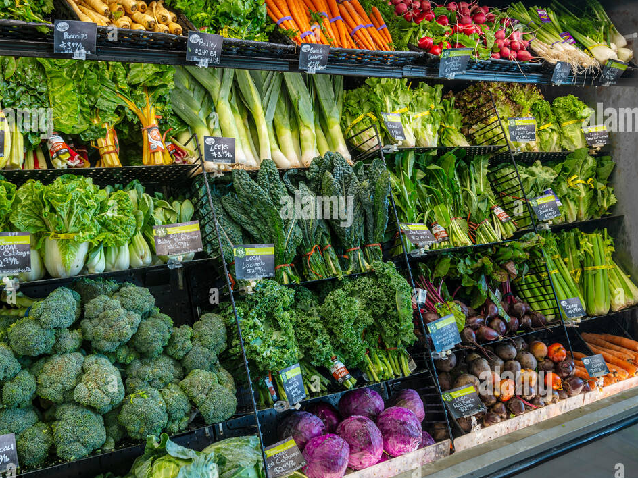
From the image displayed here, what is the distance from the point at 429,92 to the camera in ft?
11.5

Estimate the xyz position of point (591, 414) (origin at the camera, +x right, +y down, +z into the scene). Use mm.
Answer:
(1455, 939, 3084)

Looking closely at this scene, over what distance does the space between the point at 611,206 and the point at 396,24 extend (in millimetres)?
2089

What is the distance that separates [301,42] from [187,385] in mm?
1615

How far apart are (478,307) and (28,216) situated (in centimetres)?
251

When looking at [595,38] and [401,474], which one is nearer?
[401,474]

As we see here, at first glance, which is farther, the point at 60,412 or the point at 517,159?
the point at 517,159

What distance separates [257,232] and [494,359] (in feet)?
5.25

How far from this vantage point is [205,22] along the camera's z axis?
8.27ft

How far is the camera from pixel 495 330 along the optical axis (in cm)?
336

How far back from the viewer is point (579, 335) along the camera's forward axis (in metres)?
3.78

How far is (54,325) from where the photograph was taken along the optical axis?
2.05 meters

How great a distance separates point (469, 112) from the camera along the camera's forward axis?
3.73 meters

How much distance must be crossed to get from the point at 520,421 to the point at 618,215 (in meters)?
1.86

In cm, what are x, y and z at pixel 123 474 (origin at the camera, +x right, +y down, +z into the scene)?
(-84, 101, 247)

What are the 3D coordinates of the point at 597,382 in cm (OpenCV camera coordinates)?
(166, 86, 345)

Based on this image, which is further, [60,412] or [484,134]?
[484,134]

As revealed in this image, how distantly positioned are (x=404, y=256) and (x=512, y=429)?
3.43ft

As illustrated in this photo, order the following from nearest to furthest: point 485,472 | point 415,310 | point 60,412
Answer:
point 60,412, point 485,472, point 415,310

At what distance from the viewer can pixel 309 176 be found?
2.90 meters

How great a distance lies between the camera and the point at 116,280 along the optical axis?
263cm

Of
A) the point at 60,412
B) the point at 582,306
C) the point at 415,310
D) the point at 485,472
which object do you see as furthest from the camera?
the point at 582,306

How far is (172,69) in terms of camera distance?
8.17 feet
